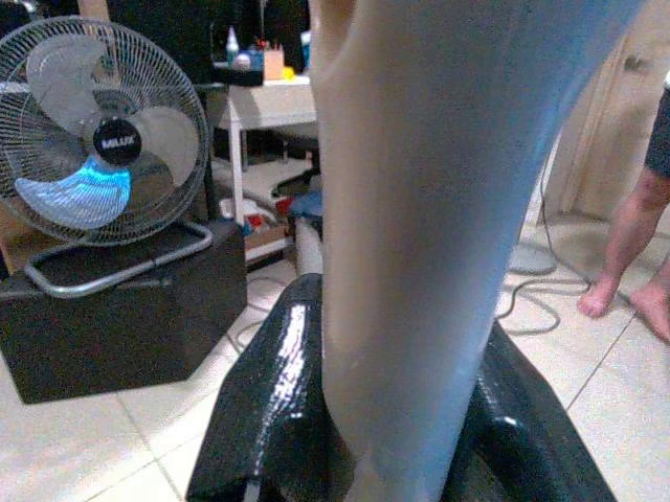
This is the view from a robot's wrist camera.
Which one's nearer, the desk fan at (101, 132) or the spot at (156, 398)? desk fan at (101, 132)
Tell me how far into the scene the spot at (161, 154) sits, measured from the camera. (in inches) 36.3
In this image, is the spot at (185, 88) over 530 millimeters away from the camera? yes
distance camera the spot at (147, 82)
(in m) 0.868
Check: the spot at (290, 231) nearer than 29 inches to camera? no
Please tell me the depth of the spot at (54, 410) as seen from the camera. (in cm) 93.5
